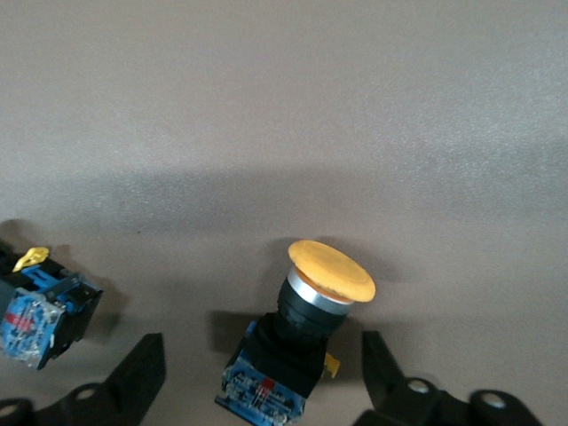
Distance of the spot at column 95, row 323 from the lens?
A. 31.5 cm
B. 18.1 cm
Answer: B. 18.1 cm
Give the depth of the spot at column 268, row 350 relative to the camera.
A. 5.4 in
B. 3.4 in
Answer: A. 5.4 in
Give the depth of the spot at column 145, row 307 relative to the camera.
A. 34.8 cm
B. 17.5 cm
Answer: B. 17.5 cm
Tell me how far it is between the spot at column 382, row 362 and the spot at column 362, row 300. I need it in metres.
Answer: 0.022 m.
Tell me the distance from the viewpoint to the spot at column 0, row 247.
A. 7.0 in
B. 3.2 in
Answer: A. 7.0 in
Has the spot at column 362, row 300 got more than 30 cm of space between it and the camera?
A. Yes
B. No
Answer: B. No
